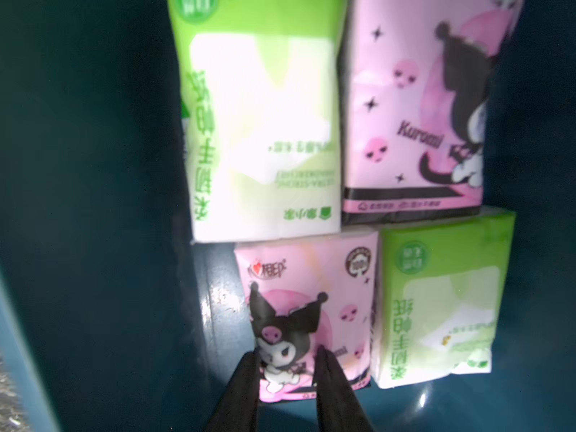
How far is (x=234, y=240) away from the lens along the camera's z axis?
75mm

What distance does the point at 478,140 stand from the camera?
0.081 metres

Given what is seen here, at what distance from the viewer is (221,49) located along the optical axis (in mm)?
62

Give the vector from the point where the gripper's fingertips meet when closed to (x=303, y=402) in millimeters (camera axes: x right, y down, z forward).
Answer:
(10, 53, 51)

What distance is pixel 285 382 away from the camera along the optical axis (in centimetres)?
9.3

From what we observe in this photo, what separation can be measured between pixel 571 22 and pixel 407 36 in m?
0.051

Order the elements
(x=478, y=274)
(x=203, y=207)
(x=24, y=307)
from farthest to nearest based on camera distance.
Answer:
(x=478, y=274) → (x=203, y=207) → (x=24, y=307)

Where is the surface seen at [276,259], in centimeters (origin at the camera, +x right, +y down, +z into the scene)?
(-0.4, 1.4, 8.0)

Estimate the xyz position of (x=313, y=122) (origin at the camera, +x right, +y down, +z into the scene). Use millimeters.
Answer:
(7, -25, 70)

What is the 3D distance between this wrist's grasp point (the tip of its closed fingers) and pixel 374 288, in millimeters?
43

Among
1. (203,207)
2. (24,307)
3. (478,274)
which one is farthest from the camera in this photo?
(478,274)

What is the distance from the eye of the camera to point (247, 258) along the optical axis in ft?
0.258

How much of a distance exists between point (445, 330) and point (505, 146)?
7.4cm

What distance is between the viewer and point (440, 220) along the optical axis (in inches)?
3.41

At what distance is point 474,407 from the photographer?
0.124 meters

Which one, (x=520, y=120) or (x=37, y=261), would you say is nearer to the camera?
(x=37, y=261)

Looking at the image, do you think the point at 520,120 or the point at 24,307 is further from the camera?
the point at 520,120

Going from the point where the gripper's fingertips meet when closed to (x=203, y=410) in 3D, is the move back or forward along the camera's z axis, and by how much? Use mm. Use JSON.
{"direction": "forward", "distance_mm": 35}

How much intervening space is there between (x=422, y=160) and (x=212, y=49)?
69 millimetres

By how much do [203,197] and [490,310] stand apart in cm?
11.4

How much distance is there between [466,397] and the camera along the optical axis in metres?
0.128

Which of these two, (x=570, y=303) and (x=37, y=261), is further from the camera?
(x=570, y=303)

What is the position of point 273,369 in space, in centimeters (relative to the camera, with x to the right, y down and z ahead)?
(-0.5, 5.5, 9.1)

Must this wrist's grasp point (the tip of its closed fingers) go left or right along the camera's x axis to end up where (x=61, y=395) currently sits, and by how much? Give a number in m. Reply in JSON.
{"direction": "left", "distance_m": 0.052}

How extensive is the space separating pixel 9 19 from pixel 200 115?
35mm

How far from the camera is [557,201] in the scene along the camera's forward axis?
89 millimetres

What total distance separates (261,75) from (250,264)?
5.2 cm
